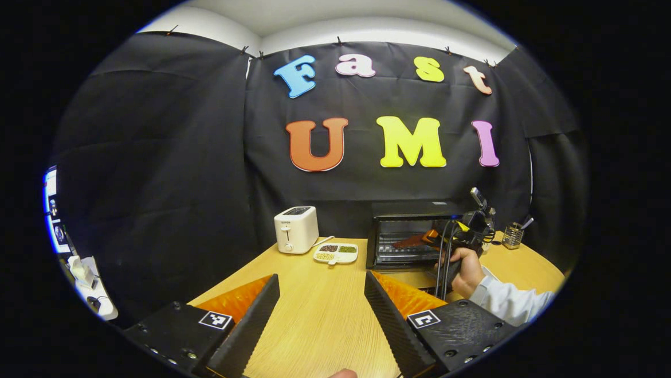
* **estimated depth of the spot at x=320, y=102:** 33 inches
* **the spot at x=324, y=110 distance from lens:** 33 inches
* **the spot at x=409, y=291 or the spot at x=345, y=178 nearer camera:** the spot at x=409, y=291
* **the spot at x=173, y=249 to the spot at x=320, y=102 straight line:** 41 inches
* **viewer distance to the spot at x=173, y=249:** 19 inches
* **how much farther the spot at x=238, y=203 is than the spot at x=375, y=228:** 14 inches
